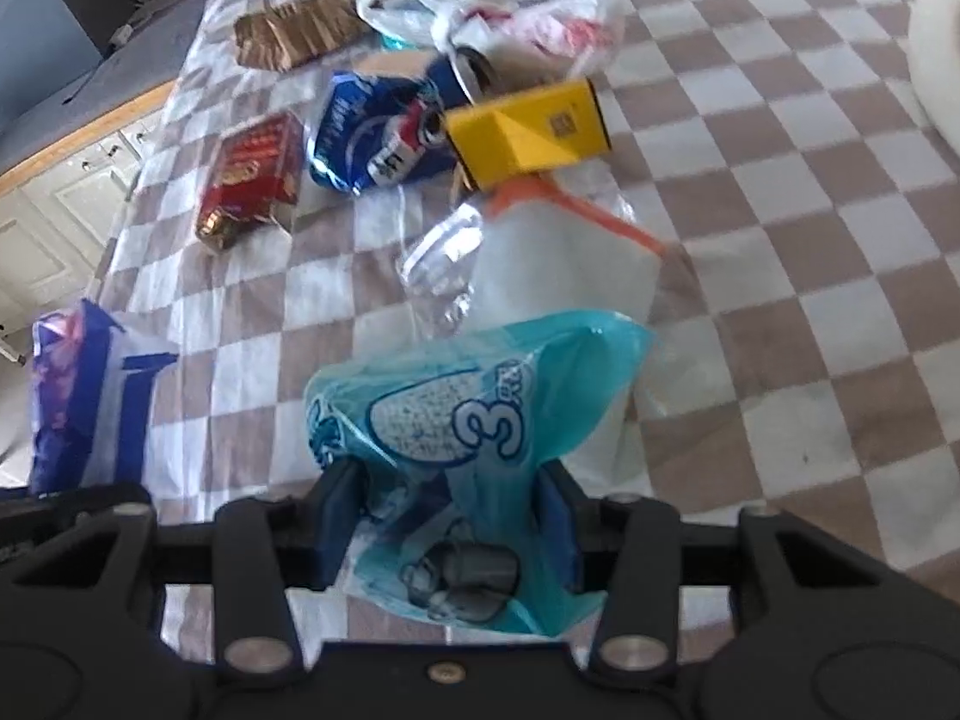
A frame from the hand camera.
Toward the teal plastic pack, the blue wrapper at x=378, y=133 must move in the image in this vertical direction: down.
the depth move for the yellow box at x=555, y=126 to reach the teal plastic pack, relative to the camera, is closer
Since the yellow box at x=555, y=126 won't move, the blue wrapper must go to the right in the image to meet it.
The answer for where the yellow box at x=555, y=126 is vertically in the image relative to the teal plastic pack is up.
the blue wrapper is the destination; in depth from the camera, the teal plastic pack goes farther
